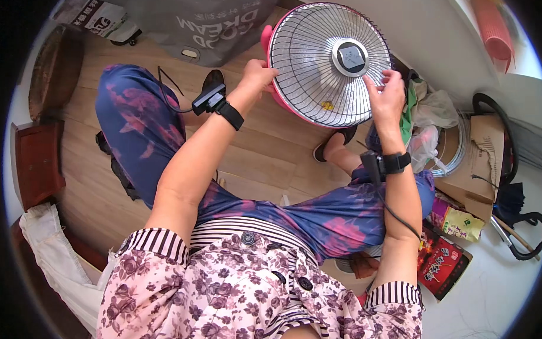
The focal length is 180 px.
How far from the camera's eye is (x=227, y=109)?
294 mm

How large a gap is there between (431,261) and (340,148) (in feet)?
3.332

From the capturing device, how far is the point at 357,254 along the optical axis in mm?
686

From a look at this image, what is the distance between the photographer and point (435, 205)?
752mm

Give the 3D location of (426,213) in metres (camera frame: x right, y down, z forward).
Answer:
(0.369, 0.108, 0.307)

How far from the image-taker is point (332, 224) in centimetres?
39.4

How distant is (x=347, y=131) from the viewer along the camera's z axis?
2.213ft

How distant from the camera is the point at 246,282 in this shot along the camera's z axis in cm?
16.2

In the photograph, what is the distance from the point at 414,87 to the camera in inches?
19.44

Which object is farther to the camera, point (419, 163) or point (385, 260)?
point (419, 163)

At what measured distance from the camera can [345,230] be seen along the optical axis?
0.374 metres

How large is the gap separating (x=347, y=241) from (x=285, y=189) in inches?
17.74

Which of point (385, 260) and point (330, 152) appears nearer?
point (385, 260)

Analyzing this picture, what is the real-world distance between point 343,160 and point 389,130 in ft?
1.076

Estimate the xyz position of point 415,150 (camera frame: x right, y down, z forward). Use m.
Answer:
(0.558, -0.072, 0.542)

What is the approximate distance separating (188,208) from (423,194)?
1.572 ft

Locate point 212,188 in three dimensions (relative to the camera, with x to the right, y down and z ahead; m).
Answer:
(-0.128, 0.042, 0.381)

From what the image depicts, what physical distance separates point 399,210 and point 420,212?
0.189 feet

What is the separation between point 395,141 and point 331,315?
291mm

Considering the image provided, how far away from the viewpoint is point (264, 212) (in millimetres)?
386
